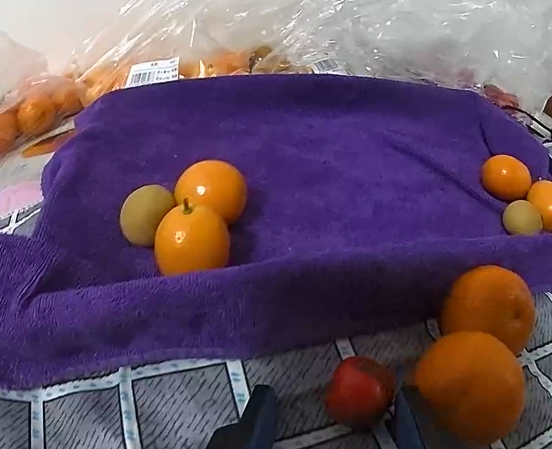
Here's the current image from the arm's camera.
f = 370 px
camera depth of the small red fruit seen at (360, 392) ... 10.3 cm.
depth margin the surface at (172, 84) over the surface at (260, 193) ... 5.6 cm.
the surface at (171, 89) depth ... 25.9 cm.
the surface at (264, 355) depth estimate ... 12.8 cm.
